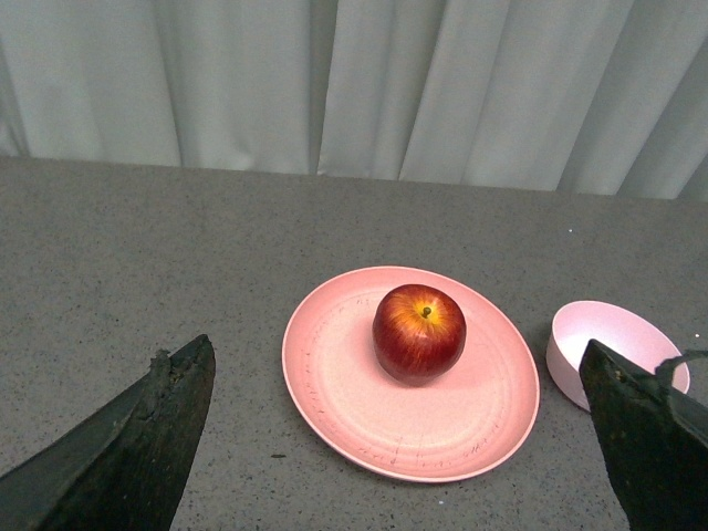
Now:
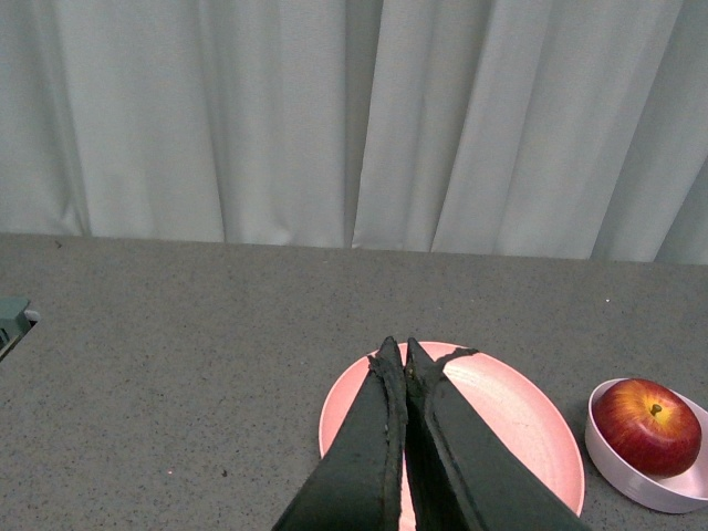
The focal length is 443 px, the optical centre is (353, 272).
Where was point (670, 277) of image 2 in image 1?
[631, 210]
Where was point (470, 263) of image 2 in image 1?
[438, 193]
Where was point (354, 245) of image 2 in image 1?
[319, 171]
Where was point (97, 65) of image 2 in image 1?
out of view
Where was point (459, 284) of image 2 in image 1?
[426, 213]
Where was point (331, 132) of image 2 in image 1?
[294, 44]
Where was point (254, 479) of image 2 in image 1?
[217, 399]
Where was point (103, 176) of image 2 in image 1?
[38, 87]
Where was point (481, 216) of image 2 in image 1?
[451, 143]
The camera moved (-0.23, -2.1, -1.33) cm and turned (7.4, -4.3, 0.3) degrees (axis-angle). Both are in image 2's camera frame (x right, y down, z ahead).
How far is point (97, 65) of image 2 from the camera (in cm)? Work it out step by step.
Match in image 1: out of view, so can't triangulate
Estimated depth ≈ 54.4 cm
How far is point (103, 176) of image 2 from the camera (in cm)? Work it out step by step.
Match in image 1: (38, 87)
Lens distortion: small
Without the rotation = (38, 87) rotated by (-7.4, 4.3, -0.3) degrees = (97, 159)
Parallax in y = 159 − 176 = -17 px
Pixels from centre = 159 − 272 = -113 px
Depth = (focal length × move down − pixels from centre × move ahead) ÷ parallax = (443 × (-2.1) − (-113) × (-1.33)) ÷ (-17) = (-930.3 − 150.29) ÷ (-17) = -1080.59 ÷ (-17) = 63.6 cm
